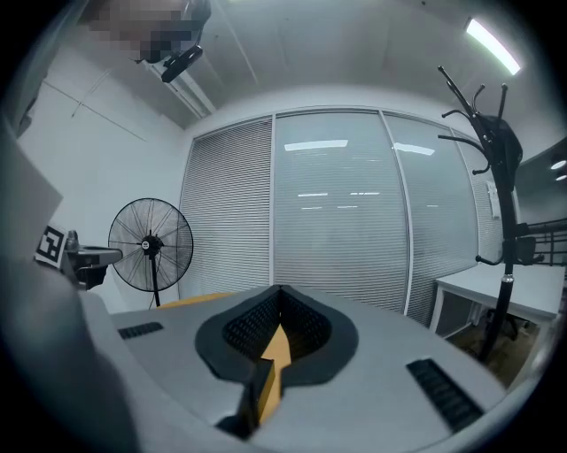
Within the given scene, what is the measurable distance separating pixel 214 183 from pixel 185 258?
747mm

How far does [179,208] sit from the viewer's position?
1.265 m

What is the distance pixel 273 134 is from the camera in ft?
3.681

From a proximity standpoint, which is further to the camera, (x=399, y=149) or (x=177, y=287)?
(x=177, y=287)

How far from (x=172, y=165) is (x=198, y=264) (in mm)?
1237

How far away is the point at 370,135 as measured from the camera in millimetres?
953

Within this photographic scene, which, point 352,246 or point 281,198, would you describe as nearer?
point 352,246

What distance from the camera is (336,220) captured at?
951 mm

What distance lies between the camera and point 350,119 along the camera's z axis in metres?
1.006

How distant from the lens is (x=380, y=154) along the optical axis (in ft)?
3.028

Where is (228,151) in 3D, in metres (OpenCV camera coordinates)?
(-0.564, -0.728, 1.220)

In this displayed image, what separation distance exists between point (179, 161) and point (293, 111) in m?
1.470

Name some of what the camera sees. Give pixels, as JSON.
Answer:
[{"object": "coat rack", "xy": [493, 158]}, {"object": "white desk", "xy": [530, 289]}]

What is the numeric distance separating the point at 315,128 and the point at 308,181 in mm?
548

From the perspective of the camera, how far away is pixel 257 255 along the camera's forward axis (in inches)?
41.02

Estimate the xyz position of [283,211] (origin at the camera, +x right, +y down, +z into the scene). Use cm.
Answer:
(0.5, -8.4, 103.3)

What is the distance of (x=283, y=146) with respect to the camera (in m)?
1.096

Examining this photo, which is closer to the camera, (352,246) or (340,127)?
(352,246)
